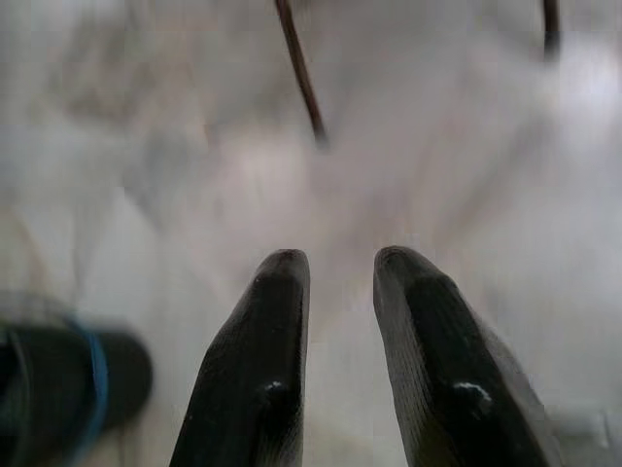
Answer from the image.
I'd like the distance from the camera to the spot at pixel (209, 282). Tell me briefly. 31.8 inches or so.
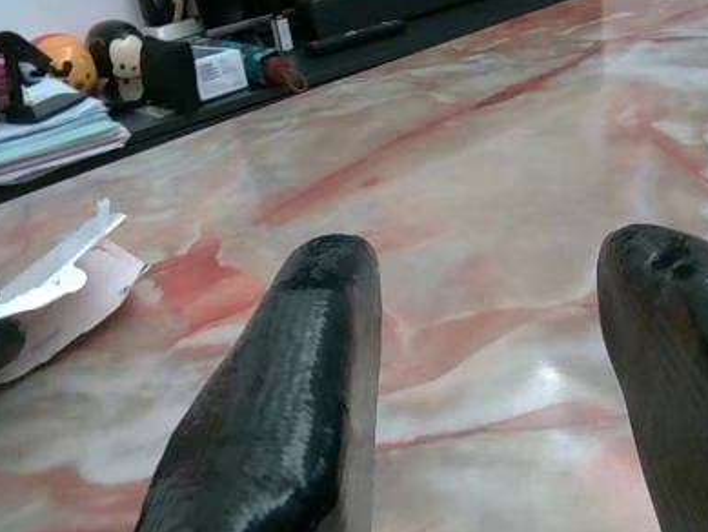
I'd like the distance from the camera to the spot at pixel (62, 230). Tell me briefly. 16.0 inches or so.
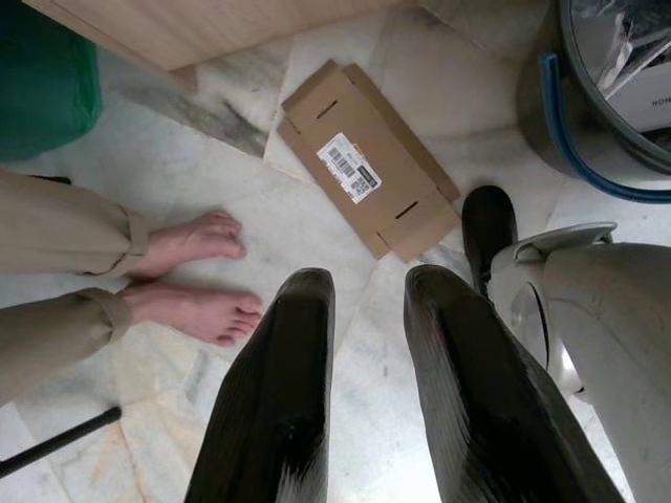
I'd like the distance from the camera to the spot at pixel (223, 282). Tell me briefly. 27.4 inches or so.
